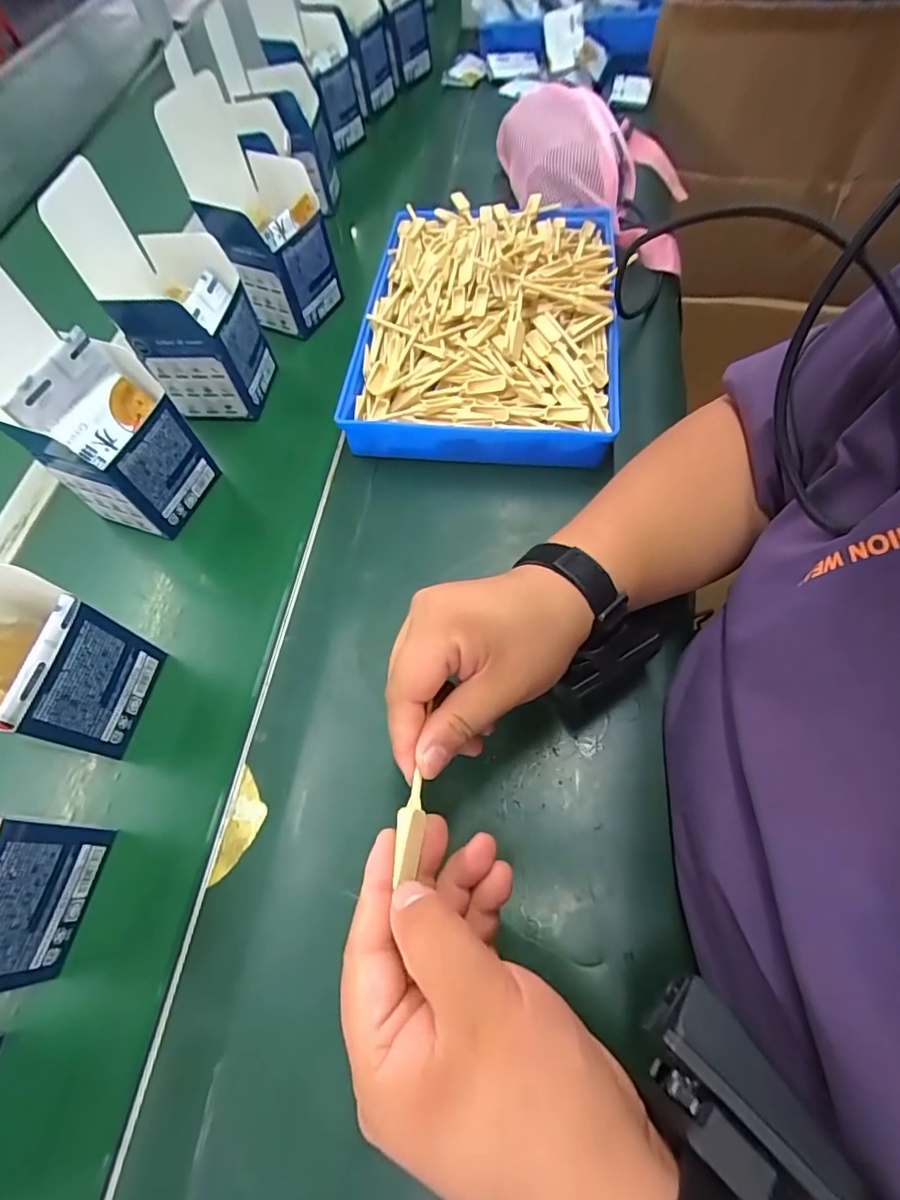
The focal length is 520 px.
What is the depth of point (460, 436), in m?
0.461
